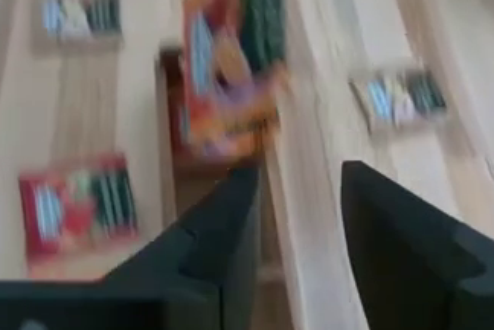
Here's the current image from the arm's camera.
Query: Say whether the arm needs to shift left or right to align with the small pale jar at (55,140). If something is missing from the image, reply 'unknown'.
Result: unknown
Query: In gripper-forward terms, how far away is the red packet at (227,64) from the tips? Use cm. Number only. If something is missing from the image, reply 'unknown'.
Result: 7.9
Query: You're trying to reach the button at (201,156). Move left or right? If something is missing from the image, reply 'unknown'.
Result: unknown
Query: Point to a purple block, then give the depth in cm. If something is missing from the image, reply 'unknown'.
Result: unknown
